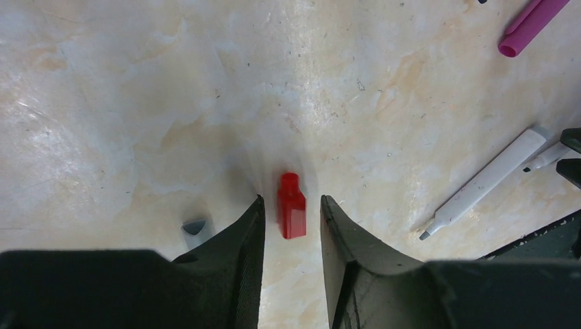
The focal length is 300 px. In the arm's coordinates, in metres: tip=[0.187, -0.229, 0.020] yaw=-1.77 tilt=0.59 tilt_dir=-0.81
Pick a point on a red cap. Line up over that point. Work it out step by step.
Red cap: pixel (291, 202)
Spot straight below the gripper: (294, 202)
Error right in the picture: about -0.001 m
Error up in the picture: about 0.000 m
Picture right, in the arm's axes = (cos(yaw), sin(yaw)) = (cos(-1.77), sin(-1.77)) = (-0.198, -0.980)
Picture up, in the arm's axes = (-sin(yaw), cos(yaw)) = (0.980, -0.198)
Move = error right * picture right + error up * picture up = -0.001 * (-0.198, -0.980) + 0.000 * (0.980, -0.198) = (0.000, 0.001) m
Target = tip + move = (0.187, -0.229) + (0.000, 0.001) = (0.187, -0.228) m
Distance to move = sqrt(0.000^2 + 0.001^2) = 0.001 m
Already lined up (within 0.02 m)? 0.001 < 0.02, so yes
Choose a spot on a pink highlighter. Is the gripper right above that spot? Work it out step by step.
Pink highlighter: pixel (541, 14)
Spot straight below the gripper: (294, 202)
Error right in the picture: about 0.138 m
Error up in the picture: about 0.088 m
Picture right, in the arm's axes = (cos(yaw), sin(yaw)) = (cos(-1.77), sin(-1.77)) = (-0.198, -0.980)
Picture up, in the arm's axes = (-sin(yaw), cos(yaw)) = (0.980, -0.198)
Move = error right * picture right + error up * picture up = 0.138 * (-0.198, -0.980) + 0.088 * (0.980, -0.198) = (0.059, -0.153) m
Target = tip + move = (0.187, -0.229) + (0.059, -0.153) = (0.246, -0.382) m
Distance to move = sqrt(0.059^2 + (-0.153)^2) = 0.164 m
Lined up (within 0.02 m)? 0.164 >= 0.02, so no
